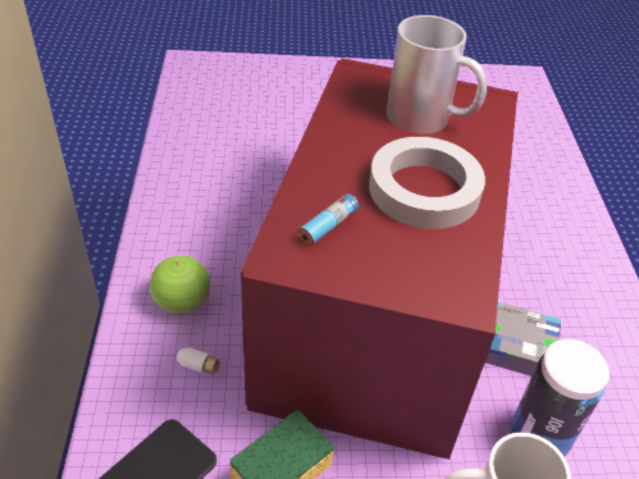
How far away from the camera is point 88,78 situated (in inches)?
96.86

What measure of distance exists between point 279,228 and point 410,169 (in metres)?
0.16

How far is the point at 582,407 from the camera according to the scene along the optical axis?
26.19 inches

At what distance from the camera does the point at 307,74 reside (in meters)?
1.24

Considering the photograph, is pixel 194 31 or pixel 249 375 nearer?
pixel 249 375

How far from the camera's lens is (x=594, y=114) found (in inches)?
97.94

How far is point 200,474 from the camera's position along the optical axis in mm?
712

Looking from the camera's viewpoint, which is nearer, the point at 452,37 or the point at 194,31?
the point at 452,37

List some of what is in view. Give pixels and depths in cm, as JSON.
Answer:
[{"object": "mug", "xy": [521, 478], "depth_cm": 70.0}, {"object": "battery", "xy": [328, 219], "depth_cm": 65.3}]

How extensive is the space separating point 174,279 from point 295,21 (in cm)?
220.4

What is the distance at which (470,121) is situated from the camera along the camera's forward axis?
31.66 inches

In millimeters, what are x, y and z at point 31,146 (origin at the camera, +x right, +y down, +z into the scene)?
(-502, -162, 1272)

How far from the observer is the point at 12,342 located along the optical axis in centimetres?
120.6

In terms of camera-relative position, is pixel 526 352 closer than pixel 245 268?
No

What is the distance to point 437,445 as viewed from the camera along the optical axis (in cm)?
73.0

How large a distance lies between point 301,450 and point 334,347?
11.9 centimetres

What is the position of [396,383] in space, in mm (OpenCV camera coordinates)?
(72, 136, 674)

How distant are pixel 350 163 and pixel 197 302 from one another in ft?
0.82
